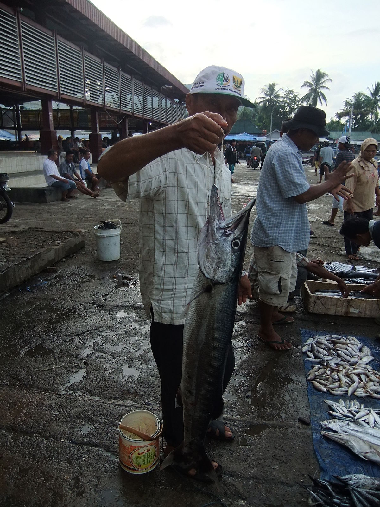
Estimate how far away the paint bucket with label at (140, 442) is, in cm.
217.6
